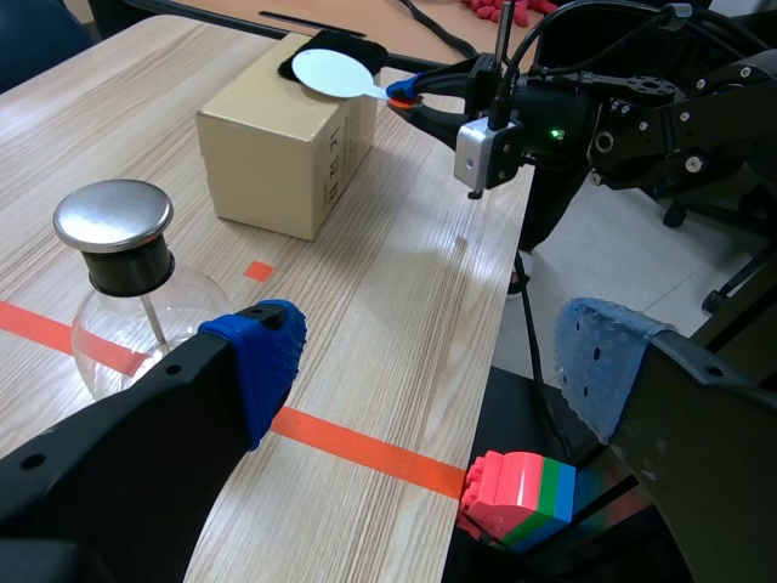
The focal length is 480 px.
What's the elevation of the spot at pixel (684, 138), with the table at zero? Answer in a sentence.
It's 15.9 centimetres up.

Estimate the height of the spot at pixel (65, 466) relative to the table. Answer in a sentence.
It's 23.7 centimetres up.

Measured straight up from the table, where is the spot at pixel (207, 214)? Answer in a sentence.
Its height is 0.0 centimetres.

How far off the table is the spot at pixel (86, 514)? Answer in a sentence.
Its height is 23.0 centimetres.

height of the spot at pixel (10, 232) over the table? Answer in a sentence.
Its height is 0.0 centimetres.

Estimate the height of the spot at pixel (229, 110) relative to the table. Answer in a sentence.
Its height is 10.2 centimetres.

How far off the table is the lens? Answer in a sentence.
The camera is at 30.3 centimetres.

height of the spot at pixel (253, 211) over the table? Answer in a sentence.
Its height is 1.9 centimetres.

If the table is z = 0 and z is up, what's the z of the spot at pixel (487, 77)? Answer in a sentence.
Its height is 14.5 centimetres.

